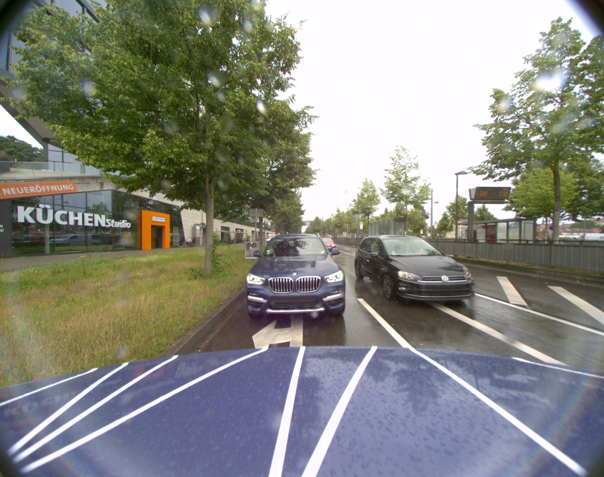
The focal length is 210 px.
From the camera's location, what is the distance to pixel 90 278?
7.19 m

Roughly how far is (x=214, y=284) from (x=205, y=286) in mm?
292

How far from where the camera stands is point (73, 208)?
15138 mm

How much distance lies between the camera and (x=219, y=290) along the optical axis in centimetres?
593

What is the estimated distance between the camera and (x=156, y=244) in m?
24.7

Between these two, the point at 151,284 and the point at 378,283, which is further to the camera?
the point at 151,284

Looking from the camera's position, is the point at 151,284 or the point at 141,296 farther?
the point at 151,284

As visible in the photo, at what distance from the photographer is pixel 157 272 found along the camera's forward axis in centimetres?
809

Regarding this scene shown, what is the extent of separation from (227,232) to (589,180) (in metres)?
51.2

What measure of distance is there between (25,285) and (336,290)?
7983mm

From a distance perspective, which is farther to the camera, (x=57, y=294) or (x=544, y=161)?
(x=544, y=161)

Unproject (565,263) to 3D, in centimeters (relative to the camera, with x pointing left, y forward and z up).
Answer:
(-800, 646, -67)

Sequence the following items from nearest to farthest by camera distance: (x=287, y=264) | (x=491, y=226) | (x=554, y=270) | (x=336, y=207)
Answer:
(x=287, y=264) → (x=554, y=270) → (x=491, y=226) → (x=336, y=207)

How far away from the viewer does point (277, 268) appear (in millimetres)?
4155

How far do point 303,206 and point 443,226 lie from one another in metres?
32.4

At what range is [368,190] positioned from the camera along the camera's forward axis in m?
26.0

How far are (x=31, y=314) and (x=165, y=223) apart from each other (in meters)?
23.3

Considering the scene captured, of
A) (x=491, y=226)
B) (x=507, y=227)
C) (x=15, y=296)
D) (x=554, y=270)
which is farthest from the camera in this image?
(x=491, y=226)

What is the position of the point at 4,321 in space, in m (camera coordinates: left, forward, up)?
(5.02, 3.56, -1.35)

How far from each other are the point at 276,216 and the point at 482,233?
88.4 ft

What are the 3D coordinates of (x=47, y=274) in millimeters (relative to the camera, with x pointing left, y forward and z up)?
(9545, 7921, -1238)

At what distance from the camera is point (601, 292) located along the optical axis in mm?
5306

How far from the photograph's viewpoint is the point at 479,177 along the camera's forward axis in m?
8.93
